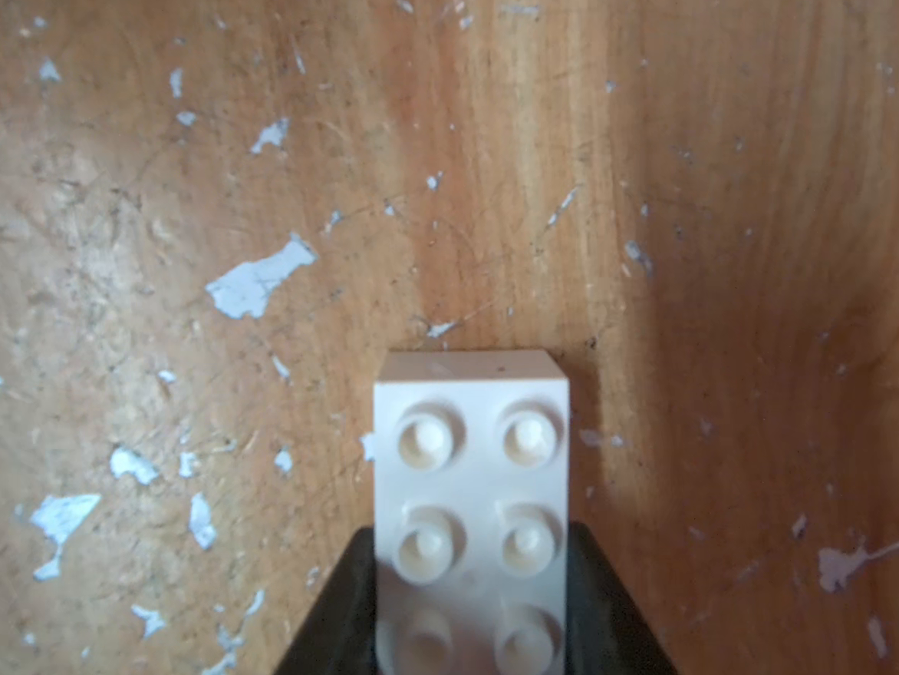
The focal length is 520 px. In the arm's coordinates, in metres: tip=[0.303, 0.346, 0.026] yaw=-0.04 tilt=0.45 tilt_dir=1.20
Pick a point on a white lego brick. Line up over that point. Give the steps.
White lego brick: at (473, 449)
Where the gripper would land: (476, 556)
Error right in the picture ≈ -0.002 m
Error up in the picture ≈ 0.022 m
Picture right, in the arm's axes = (cos(yaw), sin(yaw)) = (cos(-0.04), sin(-0.04)) = (0.999, -0.040)
Picture up, in the arm's axes = (-sin(yaw), cos(yaw)) = (0.040, 0.999)
Move = error right × picture right + error up × picture up = -0.002 × (0.999, -0.040) + 0.022 × (0.040, 0.999) = (-0.001, 0.022) m
Goal = tip + move = (0.303, 0.346) + (-0.001, 0.022) = (0.302, 0.368) m
Length of the move = √((-0.001)² + 0.022²) = 0.022 m
Lined up before moving (within 0.02 m)? 0.022 ≥ 0.02, so no
